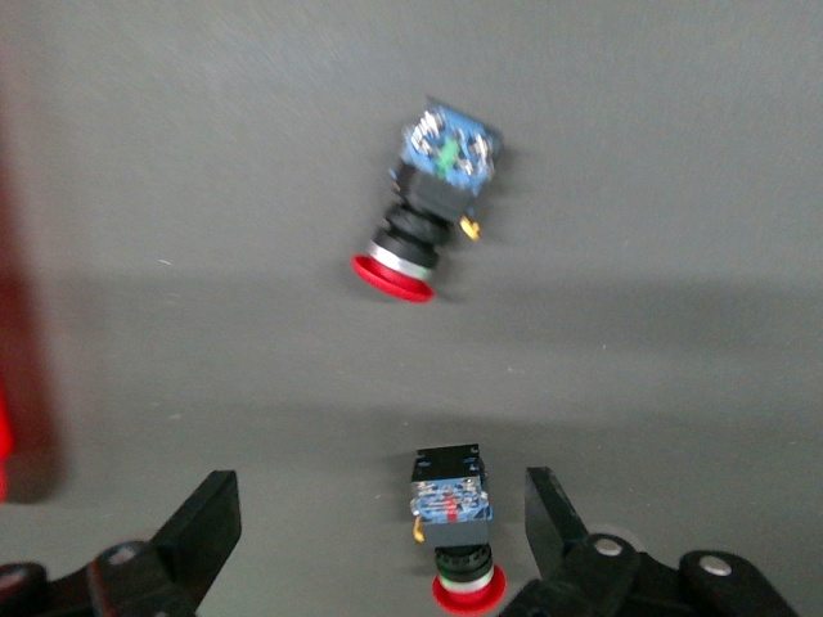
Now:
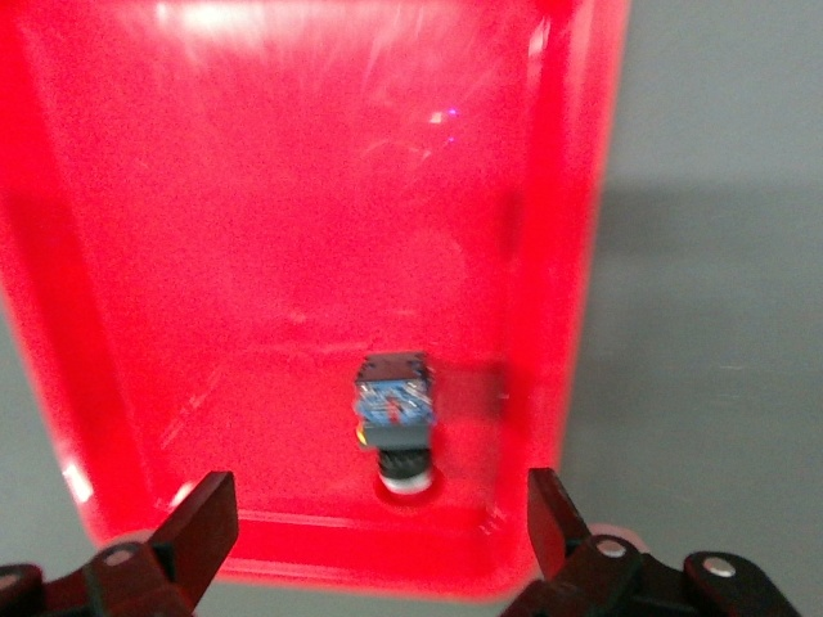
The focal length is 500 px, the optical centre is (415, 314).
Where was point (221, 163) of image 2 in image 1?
out of view
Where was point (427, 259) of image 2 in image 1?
out of view
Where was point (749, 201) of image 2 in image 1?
[113, 80]
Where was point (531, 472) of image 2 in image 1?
on the gripper
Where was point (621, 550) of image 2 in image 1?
on the gripper
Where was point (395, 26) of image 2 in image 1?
out of view
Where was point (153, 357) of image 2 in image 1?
out of view
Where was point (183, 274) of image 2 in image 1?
out of view
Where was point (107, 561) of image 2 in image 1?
on the gripper
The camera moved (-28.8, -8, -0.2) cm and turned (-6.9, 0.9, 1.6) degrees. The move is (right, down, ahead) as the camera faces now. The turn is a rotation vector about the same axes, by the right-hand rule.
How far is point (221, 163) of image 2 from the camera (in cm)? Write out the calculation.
Match in image 1: out of view, so can't triangulate
Estimated depth ≈ 22.3 cm
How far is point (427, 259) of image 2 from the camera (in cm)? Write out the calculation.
Match in image 1: out of view, so can't triangulate
Estimated depth ≈ 23.4 cm
